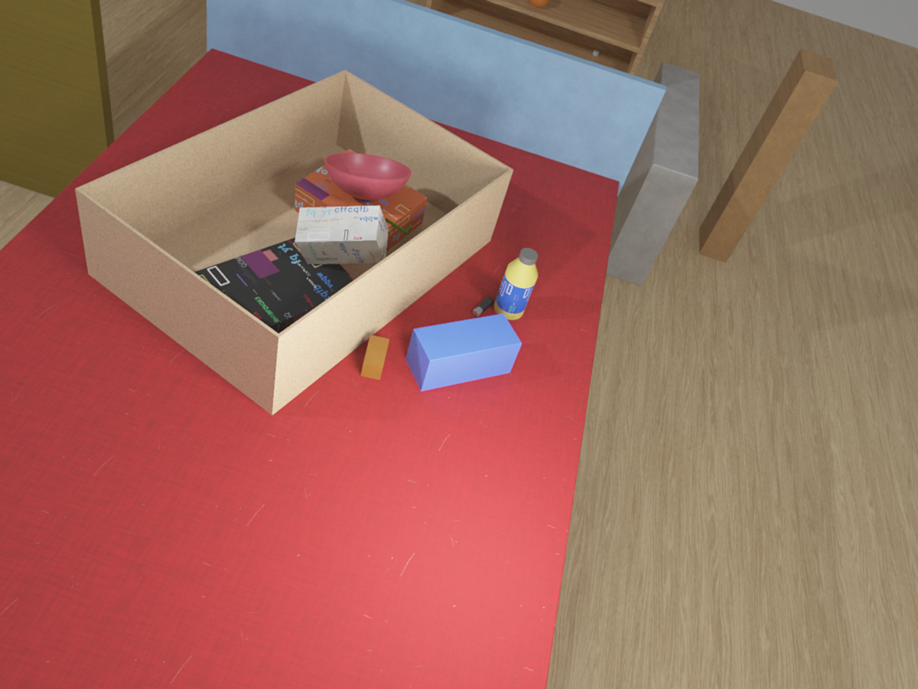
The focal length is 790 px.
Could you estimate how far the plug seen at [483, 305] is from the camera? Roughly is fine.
1.4 metres.

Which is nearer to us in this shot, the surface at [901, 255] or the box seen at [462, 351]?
The box seen at [462, 351].

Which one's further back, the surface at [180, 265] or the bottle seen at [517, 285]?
The bottle seen at [517, 285].

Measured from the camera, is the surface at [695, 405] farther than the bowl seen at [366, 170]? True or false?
True.

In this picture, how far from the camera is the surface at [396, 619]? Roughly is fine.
1.0 metres.

